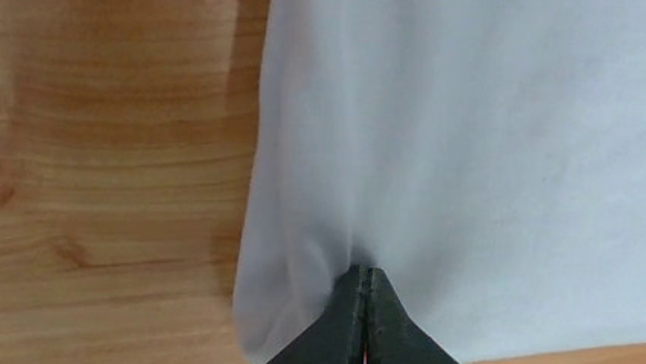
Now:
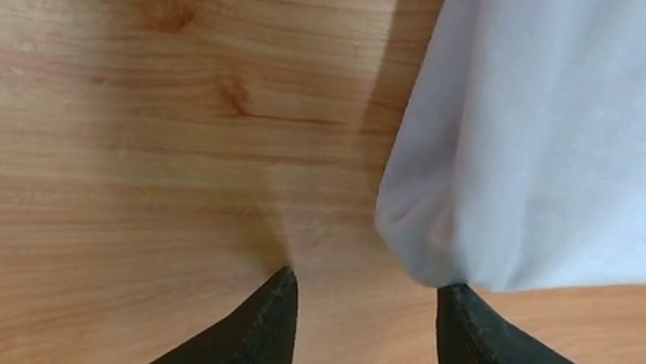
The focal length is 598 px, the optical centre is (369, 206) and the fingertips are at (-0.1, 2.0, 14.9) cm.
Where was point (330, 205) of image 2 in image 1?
[189, 331]
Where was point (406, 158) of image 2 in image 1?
[251, 281]
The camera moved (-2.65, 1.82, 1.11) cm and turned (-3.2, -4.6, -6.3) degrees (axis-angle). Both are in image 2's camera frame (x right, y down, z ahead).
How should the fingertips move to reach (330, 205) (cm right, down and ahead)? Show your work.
Match in image 1: (189, 331)
Lens distortion: small
Without the rotation = (189, 331) rotated by (3.2, 4.6, 6.3) degrees = (231, 277)
Shift in x = 231 - 330 = -99 px
Pixels from centre = 231 - 369 = -138 px
Depth = (focal length * move right - pixels from centre * move ahead) / shift = (598 * (-2.65) - (-138) * 1.11) / (-99) = (-1584.7 - (-153.18)) / (-99) = -1431.52 / (-99) = 14.5 cm
Right of the camera = (x - centre x) * depth / focal length = (330 - 369) * 14.5 / 598 = -0.9 cm
Down from the camera = (y - centre y) * depth / focal length = (205 - 206) * 14.5 / 598 = 0.0 cm
From the fingertips = (right, down, depth) - fingertips = (-0.9, 0.0, 14.5) - (-0.1, 2.0, 14.9) = (-0.8, -2.0, -0.4) cm
Is that point where the fingertips would close? maybe
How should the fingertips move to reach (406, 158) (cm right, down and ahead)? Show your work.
Match in image 1: (251, 281)
Lens distortion: small
Without the rotation = (251, 281) rotated by (3.2, 4.6, 6.3) degrees = (295, 236)
Shift in x = 295 - 406 = -111 px
Pixels from centre = 295 - 369 = -74 px
Depth = (focal length * move right - pixels from centre * move ahead) / shift = (598 * (-2.65) - (-74) * 1.11) / (-111) = (-1584.7 - (-82.14)) / (-111) = -1502.56 / (-111) = 13.5 cm
Right of the camera = (x - centre x) * depth / focal length = (406 - 369) * 13.5 / 598 = 0.8 cm
Down from the camera = (y - centre y) * depth / focal length = (158 - 206) * 13.5 / 598 = -1.1 cm
From the fingertips = (right, down, depth) - fingertips = (0.8, -1.1, 13.5) - (-0.1, 2.0, 14.9) = (0.9, -3.1, -1.4) cm
Is that point where the fingertips would close? no
